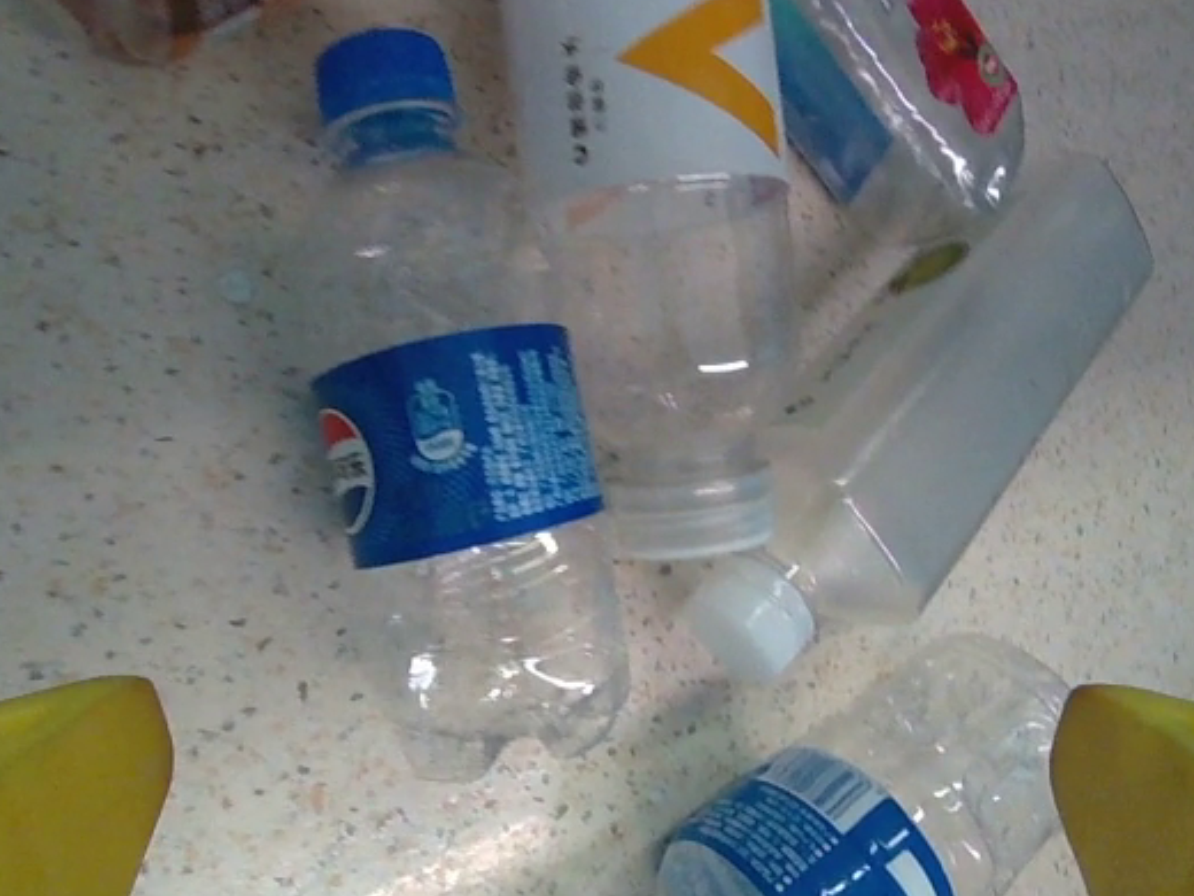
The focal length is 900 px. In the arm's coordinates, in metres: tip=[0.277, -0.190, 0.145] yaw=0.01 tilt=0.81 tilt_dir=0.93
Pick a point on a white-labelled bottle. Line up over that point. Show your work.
White-labelled bottle: pixel (630, 60)
Going straight down, the gripper lands at: (302, 620)
Error right in the image ≈ 0.048 m
Error up in the image ≈ 0.122 m
Image right, in the arm's axes = (cos(yaw), sin(yaw)) = (cos(0.01), sin(0.01)) = (1.000, 0.010)
Image up, in the arm's axes = (-sin(yaw), cos(yaw)) = (-0.010, 1.000)
Move = error right × image right + error up × image up = 0.048 × (1.000, 0.010) + 0.122 × (-0.010, 1.000) = (0.047, 0.122) m
Goal = tip + move = (0.277, -0.190) + (0.047, 0.122) = (0.324, -0.068) m
Length of the move = √(0.047² + 0.122²) = 0.131 m
Lined up before moving (within 0.02 m)? 0.131 ≥ 0.02, so no
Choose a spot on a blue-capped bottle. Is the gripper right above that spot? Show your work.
Blue-capped bottle: pixel (462, 446)
Going straight down, the gripper lands at: (302, 620)
Error right in the image ≈ 0.014 m
Error up in the image ≈ 0.037 m
Image right, in the arm's axes = (cos(yaw), sin(yaw)) = (cos(0.01), sin(0.01)) = (1.000, 0.010)
Image up, in the arm's axes = (-sin(yaw), cos(yaw)) = (-0.010, 1.000)
Move = error right × image right + error up × image up = 0.014 × (1.000, 0.010) + 0.037 × (-0.010, 1.000) = (0.014, 0.037) m
Goal = tip + move = (0.277, -0.190) + (0.014, 0.037) = (0.291, -0.153) m
Length of the move = √(0.014² + 0.037²) = 0.040 m
Lined up (within 0.02 m)? 0.040 ≥ 0.02, so no
